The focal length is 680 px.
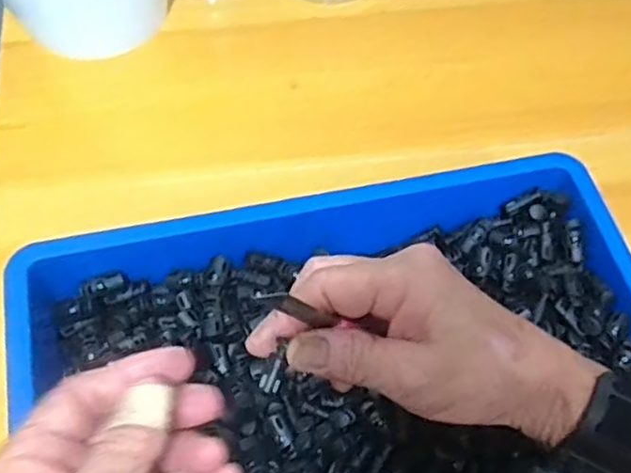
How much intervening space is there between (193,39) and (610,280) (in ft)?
1.336

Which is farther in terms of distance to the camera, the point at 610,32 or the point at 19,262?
the point at 610,32

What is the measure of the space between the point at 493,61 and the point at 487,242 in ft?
0.717

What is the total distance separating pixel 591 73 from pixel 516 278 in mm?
245

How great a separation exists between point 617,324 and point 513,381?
0.460ft

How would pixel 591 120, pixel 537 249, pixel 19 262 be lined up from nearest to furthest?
pixel 19 262 < pixel 537 249 < pixel 591 120

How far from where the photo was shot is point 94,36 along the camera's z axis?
595mm

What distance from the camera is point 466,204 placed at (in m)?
0.469

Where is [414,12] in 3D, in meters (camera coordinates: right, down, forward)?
(0.092, -0.202, 0.633)

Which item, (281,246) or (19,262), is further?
(281,246)

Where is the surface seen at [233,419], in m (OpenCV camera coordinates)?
(-0.045, 0.103, 0.375)

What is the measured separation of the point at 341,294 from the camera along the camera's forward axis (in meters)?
0.302

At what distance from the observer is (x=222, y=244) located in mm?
455

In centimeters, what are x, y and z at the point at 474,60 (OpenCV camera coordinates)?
(14.0, -15.2, 59.7)

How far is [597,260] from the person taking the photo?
1.371 feet

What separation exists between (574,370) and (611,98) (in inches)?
14.12

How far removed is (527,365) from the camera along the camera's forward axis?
28.8 centimetres

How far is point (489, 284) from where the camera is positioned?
1.464 ft

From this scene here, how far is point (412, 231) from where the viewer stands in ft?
1.546

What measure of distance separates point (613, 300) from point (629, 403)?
5.14 inches

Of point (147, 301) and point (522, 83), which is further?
point (522, 83)

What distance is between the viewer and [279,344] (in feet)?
1.026

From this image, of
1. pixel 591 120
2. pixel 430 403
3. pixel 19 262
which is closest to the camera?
pixel 430 403
